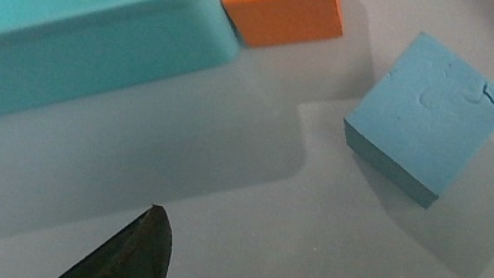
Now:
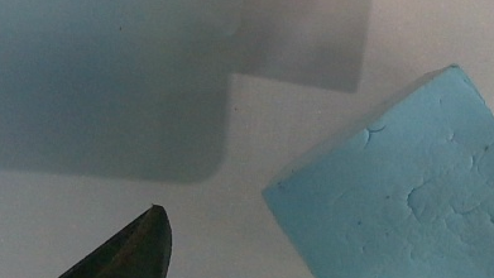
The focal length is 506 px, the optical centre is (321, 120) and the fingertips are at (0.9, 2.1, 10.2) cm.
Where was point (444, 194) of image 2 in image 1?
[437, 92]
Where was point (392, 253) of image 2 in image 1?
[420, 128]
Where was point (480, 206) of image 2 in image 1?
[457, 93]
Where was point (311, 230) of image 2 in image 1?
[376, 129]
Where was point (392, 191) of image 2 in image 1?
[410, 98]
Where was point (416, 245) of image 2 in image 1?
[431, 121]
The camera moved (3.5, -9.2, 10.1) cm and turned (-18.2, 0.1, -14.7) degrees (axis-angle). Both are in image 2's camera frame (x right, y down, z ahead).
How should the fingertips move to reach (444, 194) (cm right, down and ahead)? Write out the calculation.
Match in image 1: (437, 92)
Lens distortion: small
With the camera's turn undone = (437, 92) rotated by (18.2, -0.1, 14.7) degrees = (468, -43)
Shift in y = -43 - 194 = -237 px
Pixels from centre = -43 - 120 = -163 px
Depth = (focal length × move down - pixels from centre × move ahead) / shift = (506 × (-9.2) - (-163) × 10.1) / (-237) = (-4655.2 - (-1646.3)) / (-237) = -3008.9 / (-237) = 12.7 cm
Right of the camera = (x - centre x) × depth / focal length = (444 - 321) × 12.7 / 506 = 3.1 cm
Down from the camera = (y - centre y) × depth / focal length = (194 - 120) × 12.7 / 506 = 1.9 cm
Offset = (right, down, depth) - fingertips = (3.1, 1.9, 12.7) - (0.9, 2.1, 10.2) = (2.2, -0.2, 2.5) cm
Would the fingertips close on that exact spot? no
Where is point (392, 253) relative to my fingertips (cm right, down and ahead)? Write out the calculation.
Match in image 1: (420, 128)
Lens distortion: small
With the camera's turn undone = (420, 128) rotated by (18.2, -0.1, 14.7) degrees = (439, -9)
Shift in y = -9 - 253 = -262 px
Pixels from centre = -9 - 120 = -129 px
Depth = (focal length × move down - pixels from centre × move ahead) / shift = (506 × (-9.2) - (-129) × 10.1) / (-262) = (-4655.2 - (-1302.9)) / (-262) = -3352.3 / (-262) = 12.8 cm
Right of the camera = (x - centre x) × depth / focal length = (392 - 321) × 12.8 / 506 = 1.8 cm
Down from the camera = (y - centre y) × depth / focal length = (253 - 120) × 12.8 / 506 = 3.4 cm
Offset = (right, down, depth) - fingertips = (1.8, 3.4, 12.8) - (0.9, 2.1, 10.2) = (0.9, 1.3, 2.6) cm
Would the fingertips close on that exact spot? no
